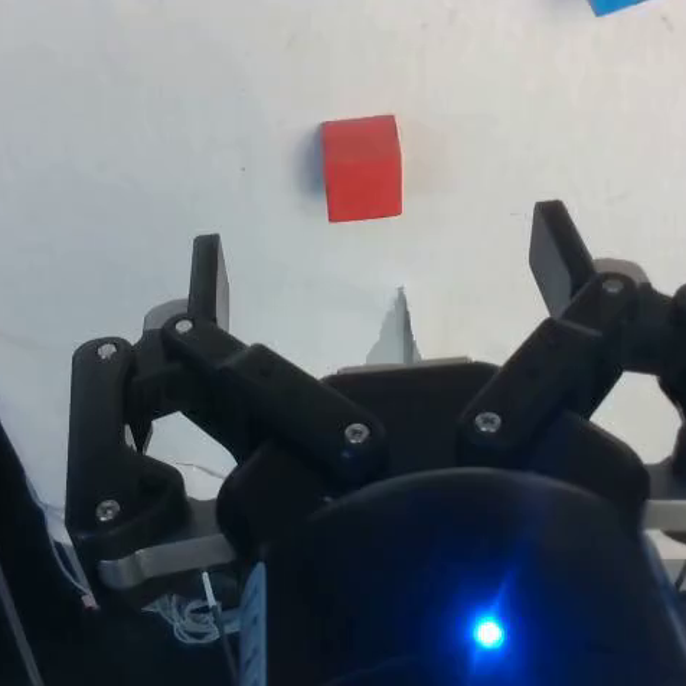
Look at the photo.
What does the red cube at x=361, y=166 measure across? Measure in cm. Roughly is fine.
That'd be about 5 cm.
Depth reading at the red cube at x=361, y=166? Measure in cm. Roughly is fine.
It's 56 cm away.
